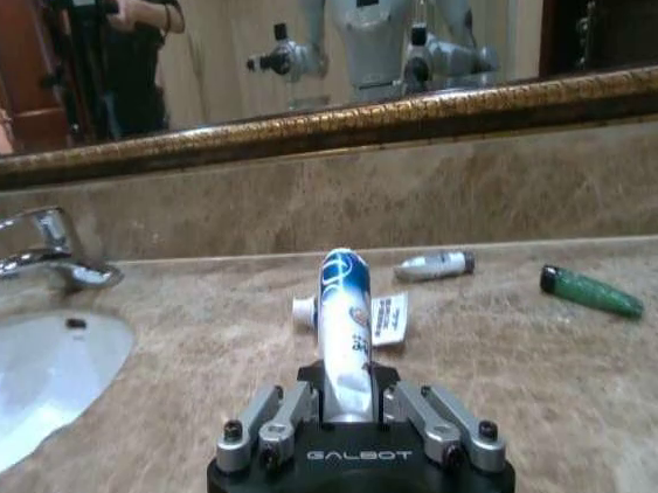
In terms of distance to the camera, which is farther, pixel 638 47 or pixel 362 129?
pixel 638 47

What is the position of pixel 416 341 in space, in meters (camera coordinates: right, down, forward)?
(0.100, 0.082, 0.435)

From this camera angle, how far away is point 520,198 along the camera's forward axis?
1.827ft

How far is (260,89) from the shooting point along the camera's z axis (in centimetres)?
297.5

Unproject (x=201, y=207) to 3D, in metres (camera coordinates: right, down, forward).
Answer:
(-0.228, -0.052, 0.680)

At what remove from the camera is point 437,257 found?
529 mm

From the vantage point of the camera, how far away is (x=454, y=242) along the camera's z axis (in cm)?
59.6

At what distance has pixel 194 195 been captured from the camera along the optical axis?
2.222 feet

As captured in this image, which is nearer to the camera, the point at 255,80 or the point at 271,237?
the point at 271,237

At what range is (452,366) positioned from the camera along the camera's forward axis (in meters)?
0.395

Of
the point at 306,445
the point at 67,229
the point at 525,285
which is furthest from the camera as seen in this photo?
the point at 67,229

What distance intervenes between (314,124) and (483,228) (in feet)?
0.925

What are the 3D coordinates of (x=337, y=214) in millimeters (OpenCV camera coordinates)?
(13, -39, 626)

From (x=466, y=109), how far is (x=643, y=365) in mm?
307

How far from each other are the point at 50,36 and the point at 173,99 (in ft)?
2.684

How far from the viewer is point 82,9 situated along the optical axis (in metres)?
1.470

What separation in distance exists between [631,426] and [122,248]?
0.791 metres

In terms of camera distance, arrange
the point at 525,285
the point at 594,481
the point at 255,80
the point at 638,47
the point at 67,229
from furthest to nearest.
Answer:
the point at 255,80
the point at 638,47
the point at 67,229
the point at 525,285
the point at 594,481

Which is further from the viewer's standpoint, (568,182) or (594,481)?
(568,182)

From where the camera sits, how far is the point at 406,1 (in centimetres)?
130.7

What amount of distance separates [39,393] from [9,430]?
55 millimetres

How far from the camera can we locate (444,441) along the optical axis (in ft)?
0.405

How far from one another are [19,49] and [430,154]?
256.0cm
